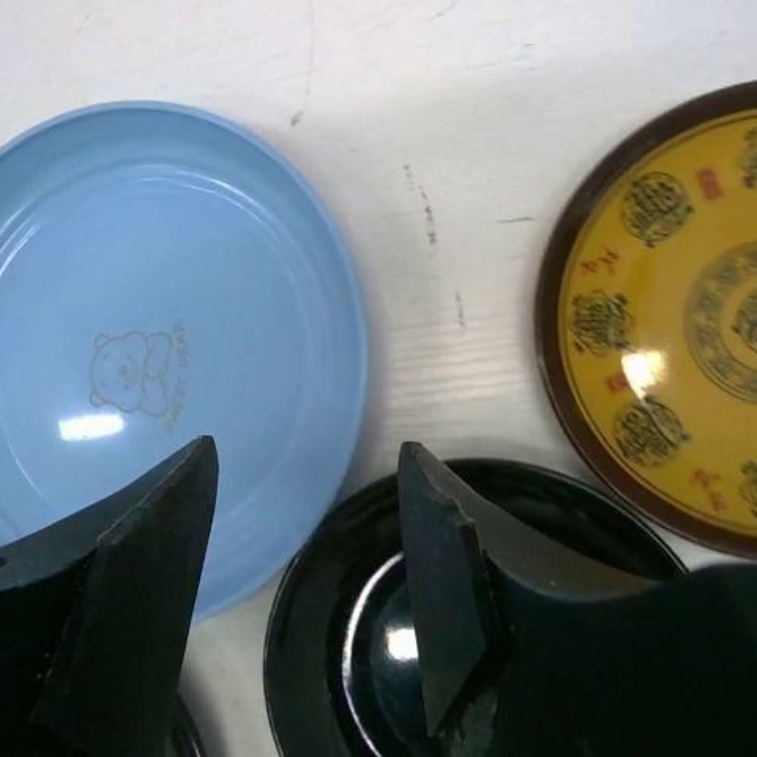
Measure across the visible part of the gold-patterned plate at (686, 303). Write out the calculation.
Real size ≈ 14.0 cm
Edge pixels: (686, 104), (686, 535)
Size in pixels = 535 - 104 = 431 px
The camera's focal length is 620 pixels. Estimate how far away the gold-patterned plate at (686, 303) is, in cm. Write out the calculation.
Distance = focal length · real size / size in pixels = 620 · 14.0 / 431 = 20.1 cm
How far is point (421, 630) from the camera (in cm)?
11.5
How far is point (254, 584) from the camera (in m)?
0.221
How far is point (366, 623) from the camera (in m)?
0.220
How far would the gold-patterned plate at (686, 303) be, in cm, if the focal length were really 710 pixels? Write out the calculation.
Distance = focal length · real size / size in pixels = 710 · 14.0 / 431 = 23.1 cm
